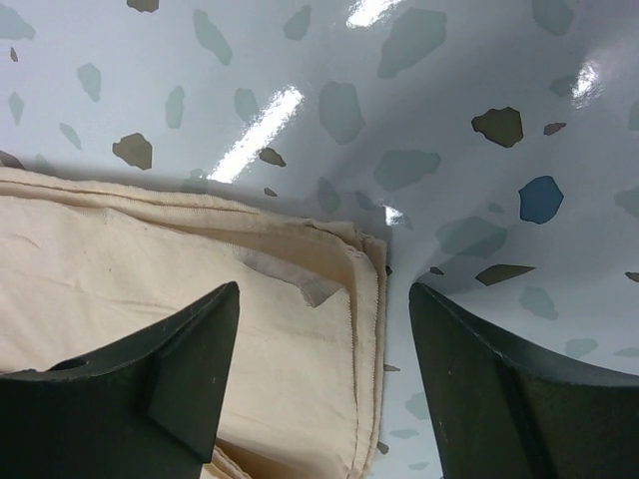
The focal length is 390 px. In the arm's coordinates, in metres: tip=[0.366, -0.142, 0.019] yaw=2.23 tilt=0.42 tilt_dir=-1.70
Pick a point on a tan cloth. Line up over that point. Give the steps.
Tan cloth: pixel (103, 258)
Where the gripper would land: (323, 292)
Error right in the picture ~ -0.119 m
Error up in the picture ~ -0.015 m (measured parallel to the ground, though from here the point appears above the landing spot)
Picture right, in the arm's axes = (cos(yaw), sin(yaw)) = (cos(2.23), sin(2.23)) = (-0.612, 0.790)
Picture up, in the arm's axes = (-sin(yaw), cos(yaw)) = (-0.790, -0.612)
Move = error right * picture right + error up * picture up = -0.119 * (-0.612, 0.790) + (-0.015) * (-0.790, -0.612) = (0.085, -0.085) m
Target = tip + move = (0.366, -0.142) + (0.085, -0.085) = (0.451, -0.227) m
Distance to move = sqrt(0.085**2 + (-0.085)**2) = 0.120 m
Already lined up (within 0.02 m)? 0.120 >= 0.02, so no
